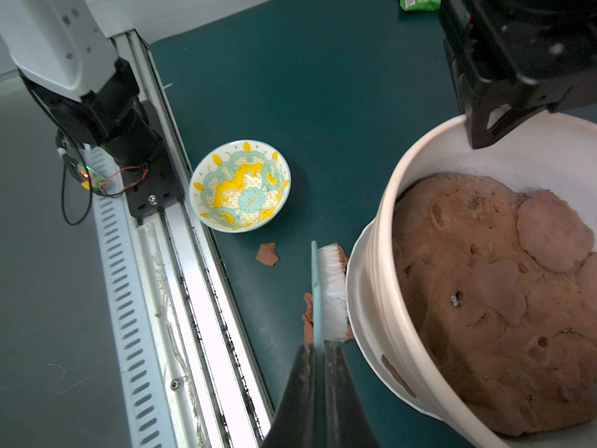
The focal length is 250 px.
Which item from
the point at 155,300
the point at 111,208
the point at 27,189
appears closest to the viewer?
the point at 155,300

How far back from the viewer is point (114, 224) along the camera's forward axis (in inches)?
14.68

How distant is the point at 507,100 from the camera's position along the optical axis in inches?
5.32

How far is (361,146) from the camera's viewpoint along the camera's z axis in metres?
0.391

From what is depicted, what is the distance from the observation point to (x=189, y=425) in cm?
26.9

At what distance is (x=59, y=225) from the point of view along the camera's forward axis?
38.0 centimetres

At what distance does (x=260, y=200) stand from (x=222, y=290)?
0.124 metres

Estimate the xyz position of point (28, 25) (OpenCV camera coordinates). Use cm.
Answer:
(-20.9, -14.3, 20.4)

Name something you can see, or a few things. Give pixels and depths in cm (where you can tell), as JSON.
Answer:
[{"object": "yellow-patterned plate", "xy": [239, 186], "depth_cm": 37.3}, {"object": "light-blue brush", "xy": [327, 291]}]

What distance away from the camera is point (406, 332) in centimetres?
12.2

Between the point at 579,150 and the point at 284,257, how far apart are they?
0.292 m

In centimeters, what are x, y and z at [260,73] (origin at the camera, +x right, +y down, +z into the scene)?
(-7.0, -26.6, 47.6)

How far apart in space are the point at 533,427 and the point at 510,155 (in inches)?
7.18

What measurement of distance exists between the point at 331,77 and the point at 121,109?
0.334 m

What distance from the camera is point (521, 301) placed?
0.586 ft

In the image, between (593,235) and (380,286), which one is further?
(593,235)

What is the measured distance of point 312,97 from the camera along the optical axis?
44.1 cm
